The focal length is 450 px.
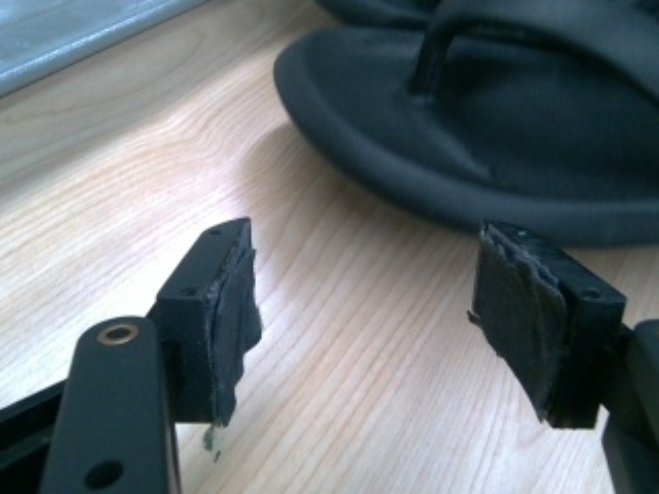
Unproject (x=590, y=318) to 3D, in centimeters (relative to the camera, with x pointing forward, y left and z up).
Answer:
(7.2, -4.2, -1.1)

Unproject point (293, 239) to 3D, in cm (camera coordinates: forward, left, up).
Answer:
(17.8, 1.4, 0.3)

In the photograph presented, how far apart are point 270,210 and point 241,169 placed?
0.022 metres

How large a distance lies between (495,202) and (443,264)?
54 millimetres

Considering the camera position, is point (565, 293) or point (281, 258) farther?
point (281, 258)

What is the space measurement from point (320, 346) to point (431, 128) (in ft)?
0.318

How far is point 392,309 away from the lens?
17.7 cm

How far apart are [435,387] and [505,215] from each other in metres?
0.069

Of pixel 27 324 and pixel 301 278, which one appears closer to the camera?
pixel 27 324

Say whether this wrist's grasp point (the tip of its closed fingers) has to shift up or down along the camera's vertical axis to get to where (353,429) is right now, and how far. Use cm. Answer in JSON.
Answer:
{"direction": "down", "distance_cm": 5.5}

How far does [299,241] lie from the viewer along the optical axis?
17.8cm

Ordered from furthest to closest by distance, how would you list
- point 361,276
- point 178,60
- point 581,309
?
point 178,60 > point 361,276 > point 581,309

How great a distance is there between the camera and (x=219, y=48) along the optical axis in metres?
0.215

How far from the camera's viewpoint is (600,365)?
7.5cm

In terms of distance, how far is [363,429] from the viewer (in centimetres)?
15.2

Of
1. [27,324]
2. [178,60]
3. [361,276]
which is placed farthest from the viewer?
[178,60]

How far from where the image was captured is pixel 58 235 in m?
0.151

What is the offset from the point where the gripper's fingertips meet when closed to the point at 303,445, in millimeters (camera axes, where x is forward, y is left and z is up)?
(31, 16, -58)

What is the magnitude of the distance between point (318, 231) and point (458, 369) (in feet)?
0.253

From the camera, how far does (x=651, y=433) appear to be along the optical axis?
0.064 metres

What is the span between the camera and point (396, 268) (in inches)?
7.35

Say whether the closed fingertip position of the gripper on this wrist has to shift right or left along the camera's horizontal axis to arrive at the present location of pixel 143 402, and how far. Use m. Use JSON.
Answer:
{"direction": "left", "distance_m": 0.032}

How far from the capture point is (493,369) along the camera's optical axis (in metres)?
0.179

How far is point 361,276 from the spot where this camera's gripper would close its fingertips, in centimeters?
6.7

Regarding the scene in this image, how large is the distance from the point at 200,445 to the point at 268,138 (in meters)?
0.127

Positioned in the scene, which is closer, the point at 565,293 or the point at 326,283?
the point at 565,293

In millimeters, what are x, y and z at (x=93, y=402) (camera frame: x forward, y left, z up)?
(56, 30, -20)
